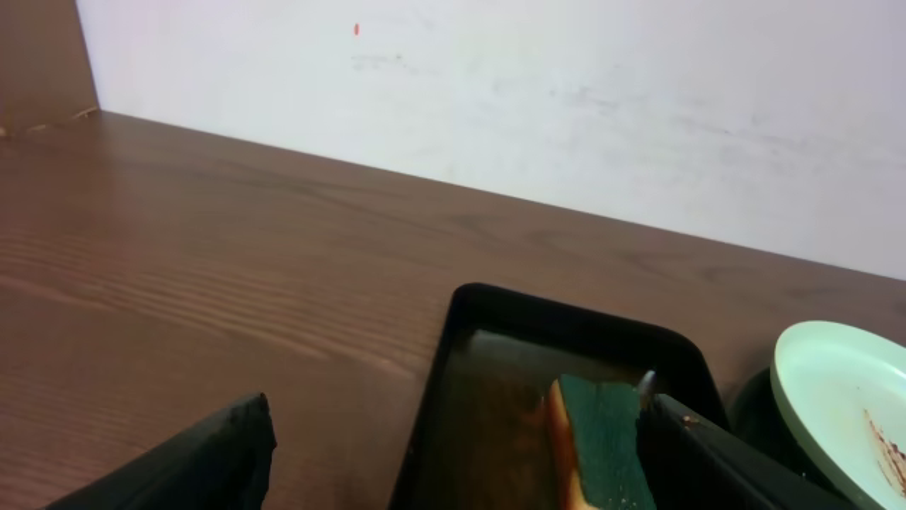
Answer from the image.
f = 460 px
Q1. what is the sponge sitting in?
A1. the sponge is sitting in a black tray.

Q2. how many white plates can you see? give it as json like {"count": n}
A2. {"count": 1}

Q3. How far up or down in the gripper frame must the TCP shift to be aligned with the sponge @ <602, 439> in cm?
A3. 14.1 centimetres down

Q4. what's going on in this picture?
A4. a dark gripper is at a green-topped sponge in a black tray on a brown wooden table, with a stained white plate off to the right and a white wall behind.

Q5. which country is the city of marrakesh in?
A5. morocco

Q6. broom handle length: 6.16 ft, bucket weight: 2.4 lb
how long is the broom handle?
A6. the broom handle is 6.16 ft long.

